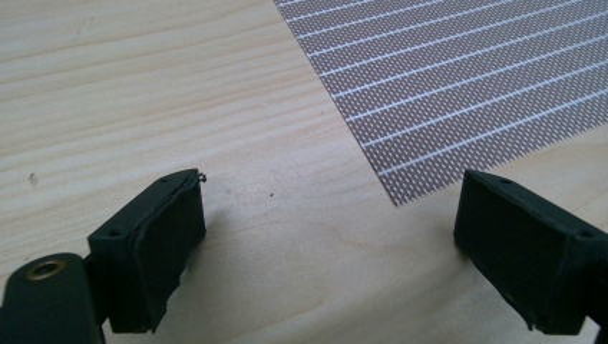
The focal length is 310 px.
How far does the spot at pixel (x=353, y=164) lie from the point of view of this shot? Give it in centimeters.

It's roughly 11.1 cm from the lens.

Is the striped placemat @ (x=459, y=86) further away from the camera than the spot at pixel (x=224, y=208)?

Yes.

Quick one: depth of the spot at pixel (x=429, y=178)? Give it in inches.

Close to 4.3 in.

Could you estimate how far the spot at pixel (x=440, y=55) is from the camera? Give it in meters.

Estimated at 0.138 m.

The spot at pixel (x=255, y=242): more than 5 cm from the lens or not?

Yes.

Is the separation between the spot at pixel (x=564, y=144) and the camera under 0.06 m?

No.

